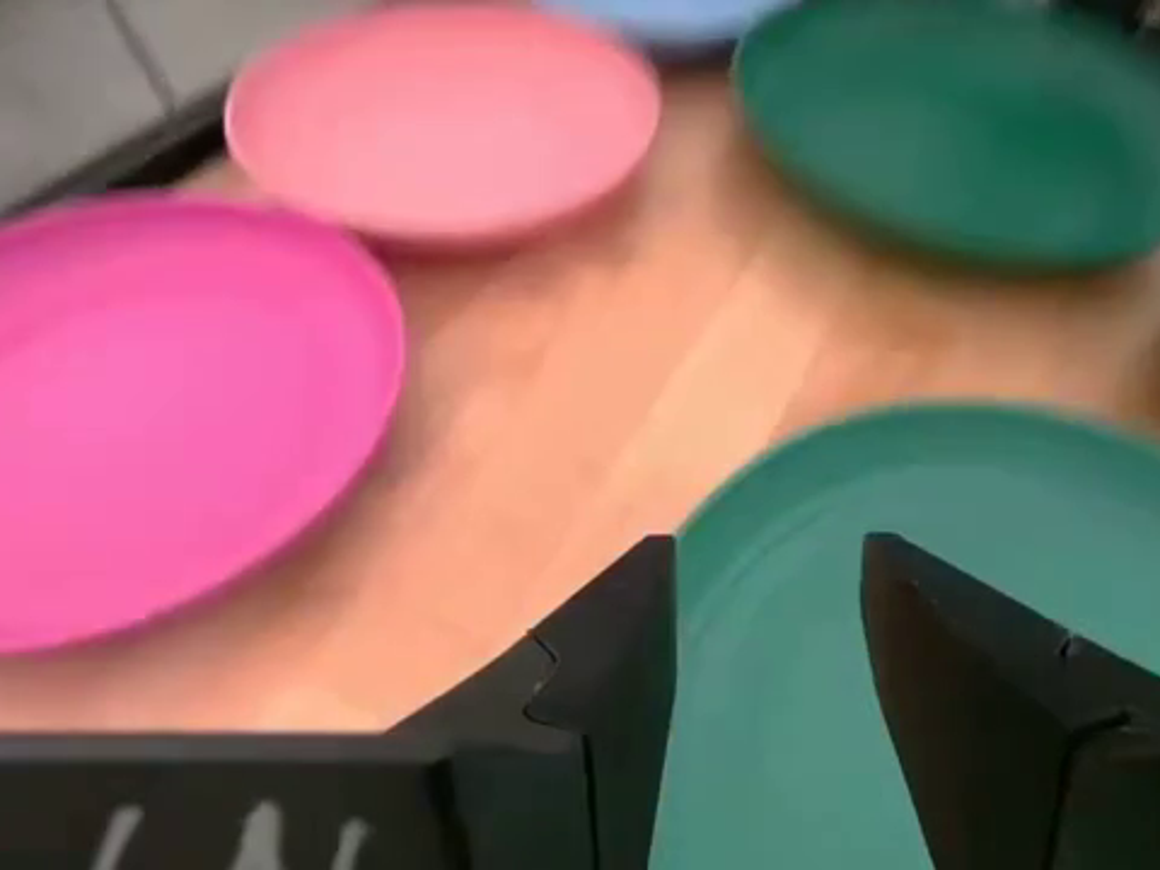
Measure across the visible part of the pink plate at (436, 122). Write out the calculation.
Physical span ≈ 19.3 cm
Edge pixels: (228, 125), (656, 125)
Span in pixels = 656 − 228 = 428 px
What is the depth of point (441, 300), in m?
0.330
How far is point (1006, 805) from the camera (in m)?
0.067
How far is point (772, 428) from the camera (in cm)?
30.5
